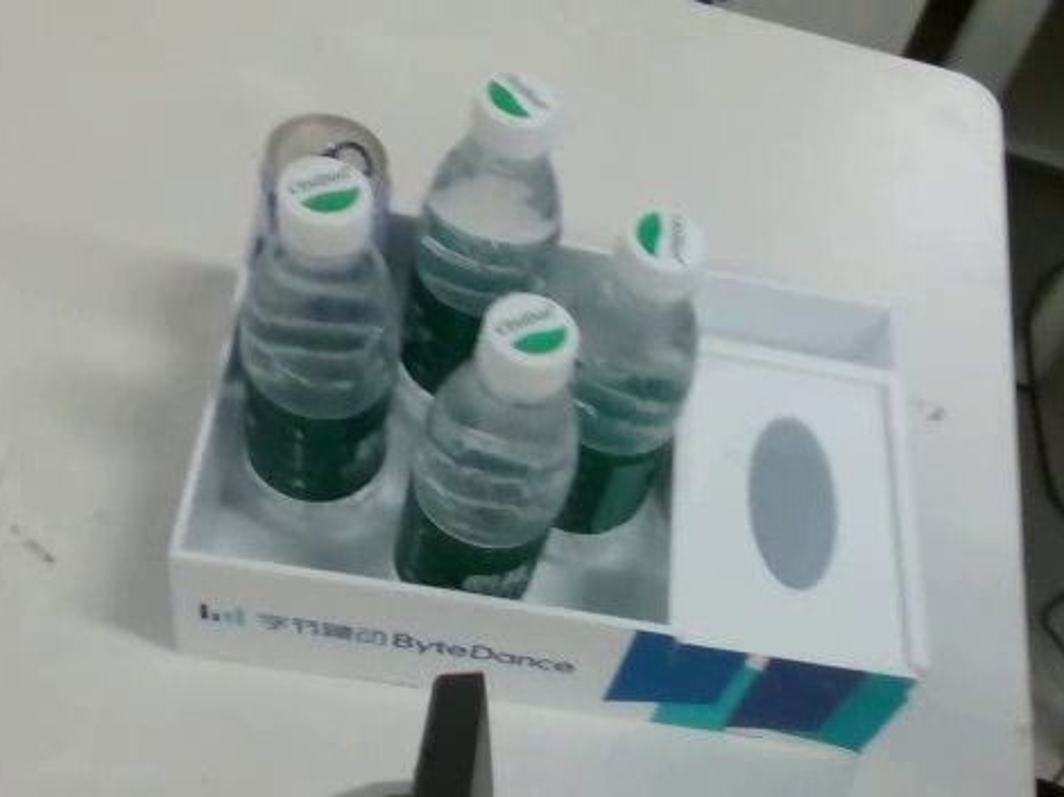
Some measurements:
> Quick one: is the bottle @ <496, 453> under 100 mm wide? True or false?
true
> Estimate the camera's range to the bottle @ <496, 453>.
roughly 477 mm
